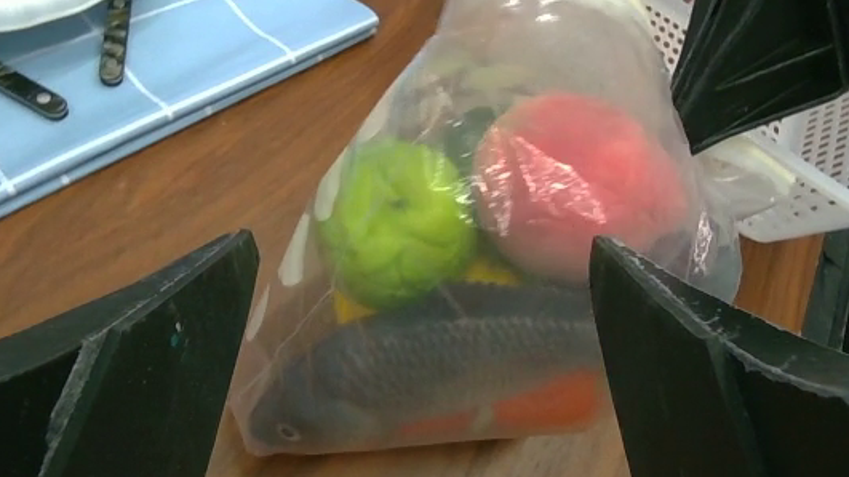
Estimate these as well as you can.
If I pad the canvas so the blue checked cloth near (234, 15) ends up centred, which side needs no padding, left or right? right
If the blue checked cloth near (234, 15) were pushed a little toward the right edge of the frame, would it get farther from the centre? no
